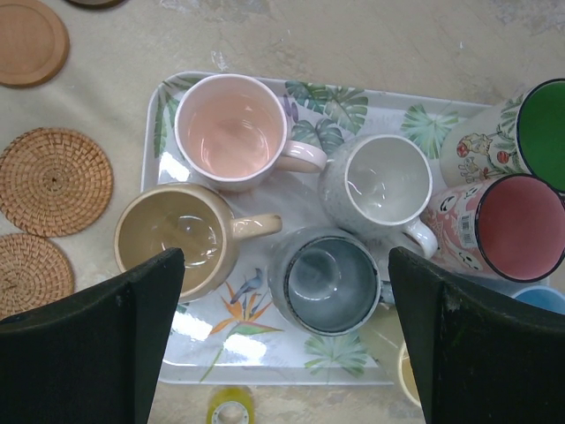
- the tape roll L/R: left
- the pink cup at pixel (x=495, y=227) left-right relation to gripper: right
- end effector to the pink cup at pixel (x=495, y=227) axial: 124 mm
